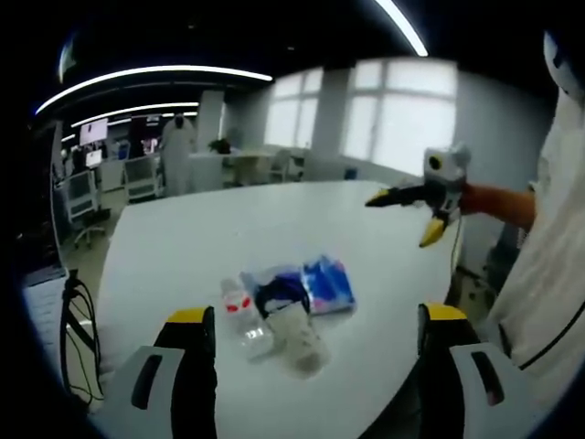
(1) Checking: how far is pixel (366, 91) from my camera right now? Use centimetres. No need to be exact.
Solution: Roughly 238 cm from the viewpoint.
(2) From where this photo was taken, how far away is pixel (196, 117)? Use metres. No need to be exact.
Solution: Roughly 4.19 m.
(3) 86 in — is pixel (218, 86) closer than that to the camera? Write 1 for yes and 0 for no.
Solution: 0
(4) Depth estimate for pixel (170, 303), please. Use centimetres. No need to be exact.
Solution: Roughly 30 cm.
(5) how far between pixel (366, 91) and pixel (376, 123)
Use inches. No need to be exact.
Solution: Estimated: 23 in.
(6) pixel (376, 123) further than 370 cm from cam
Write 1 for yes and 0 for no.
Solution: 0
